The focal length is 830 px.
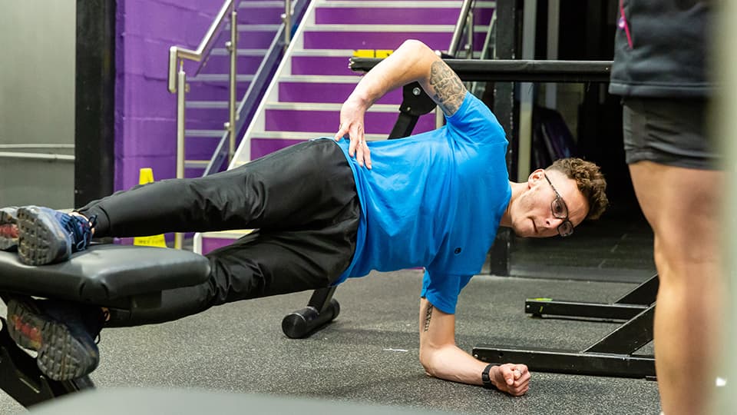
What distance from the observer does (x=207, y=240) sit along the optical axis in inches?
173

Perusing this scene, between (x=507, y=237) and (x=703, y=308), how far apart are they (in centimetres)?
309

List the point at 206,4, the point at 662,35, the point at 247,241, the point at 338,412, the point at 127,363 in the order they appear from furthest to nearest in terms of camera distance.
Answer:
the point at 206,4 → the point at 127,363 → the point at 247,241 → the point at 662,35 → the point at 338,412

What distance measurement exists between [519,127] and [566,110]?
889 millimetres

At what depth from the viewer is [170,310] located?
1672mm

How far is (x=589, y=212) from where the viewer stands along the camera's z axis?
218 cm

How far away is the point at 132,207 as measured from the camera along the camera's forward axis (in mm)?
1721

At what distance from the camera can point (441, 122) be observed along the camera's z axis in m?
4.23

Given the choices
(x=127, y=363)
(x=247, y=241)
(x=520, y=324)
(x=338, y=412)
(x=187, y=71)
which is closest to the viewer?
(x=338, y=412)

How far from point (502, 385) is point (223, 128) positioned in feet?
9.00

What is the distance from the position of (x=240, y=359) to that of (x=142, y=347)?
1.18ft

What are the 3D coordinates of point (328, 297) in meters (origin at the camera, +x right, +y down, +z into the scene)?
(-0.14, 0.32, 2.97)

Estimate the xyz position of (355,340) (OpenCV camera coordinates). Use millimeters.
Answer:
(-44, 458, 2854)

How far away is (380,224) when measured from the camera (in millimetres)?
2049

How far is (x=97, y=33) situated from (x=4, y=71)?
0.89 m

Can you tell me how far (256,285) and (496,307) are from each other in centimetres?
186

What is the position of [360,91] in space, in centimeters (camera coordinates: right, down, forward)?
(-2, -29, 208)

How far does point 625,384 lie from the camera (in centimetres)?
238

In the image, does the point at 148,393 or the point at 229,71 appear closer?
the point at 148,393

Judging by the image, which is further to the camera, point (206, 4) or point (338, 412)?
point (206, 4)

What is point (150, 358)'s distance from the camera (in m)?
2.56

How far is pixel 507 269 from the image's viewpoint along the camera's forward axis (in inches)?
171
